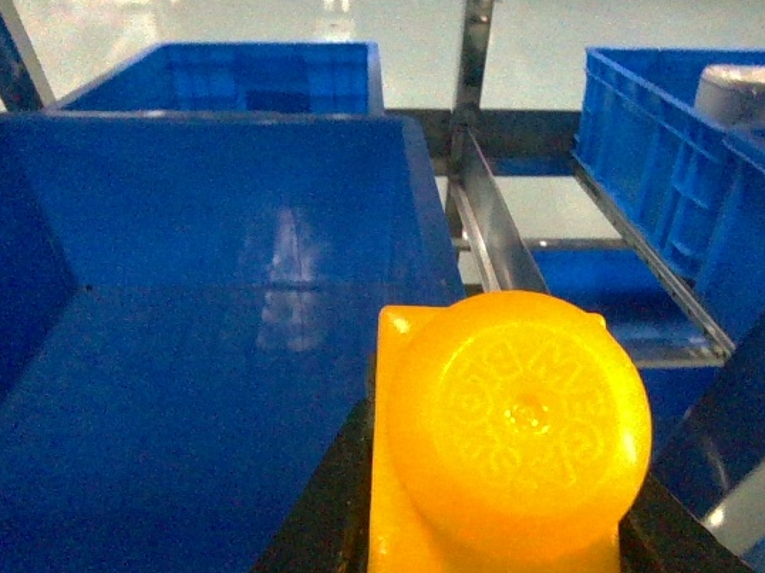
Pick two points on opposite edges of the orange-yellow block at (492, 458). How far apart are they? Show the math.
True size ~ 3.2 cm
Edge pixels: (374, 453), (649, 465)
Apparent size = sqrt((649 - 374)**2 + (465 - 453)**2) = 275 px
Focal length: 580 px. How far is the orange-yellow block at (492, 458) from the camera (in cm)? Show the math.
Depth = focal length * true size / apparent size = 580 * 3.2 / 275 = 6.7 cm
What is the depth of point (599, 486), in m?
0.061
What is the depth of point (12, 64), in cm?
79.7
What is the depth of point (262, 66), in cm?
86.8
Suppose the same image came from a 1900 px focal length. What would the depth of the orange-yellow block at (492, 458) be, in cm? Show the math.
Depth = focal length * true size / apparent size = 1900 * 3.2 / 275 = 22.1 cm
